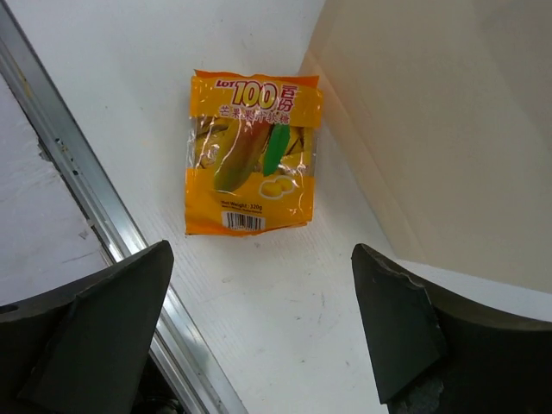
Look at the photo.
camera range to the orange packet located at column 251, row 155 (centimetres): 33.3
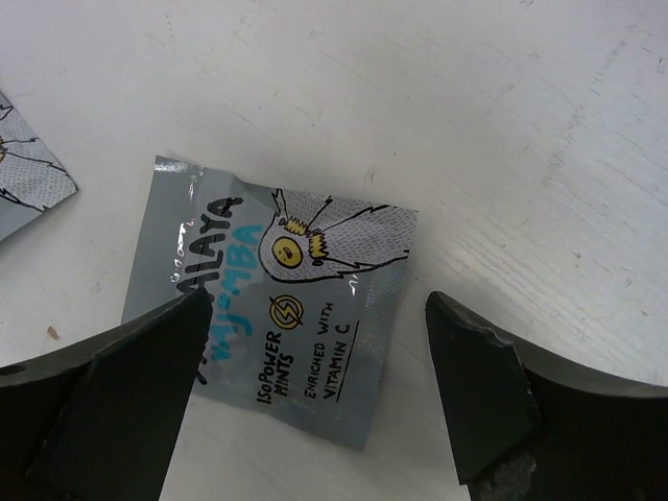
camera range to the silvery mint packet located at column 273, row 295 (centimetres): 15.6
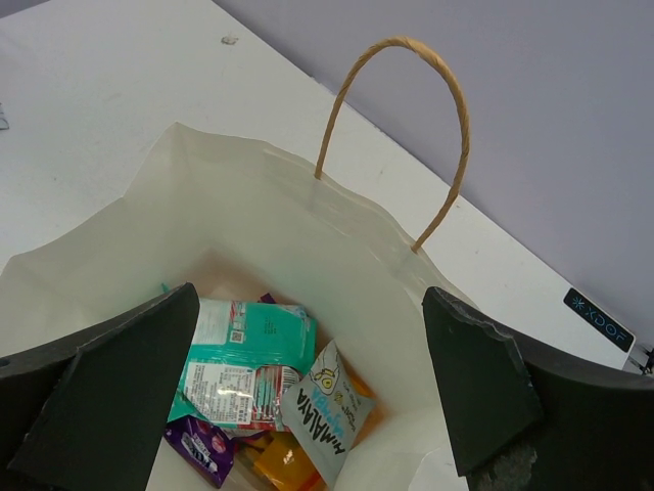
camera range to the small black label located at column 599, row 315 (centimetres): 59.5
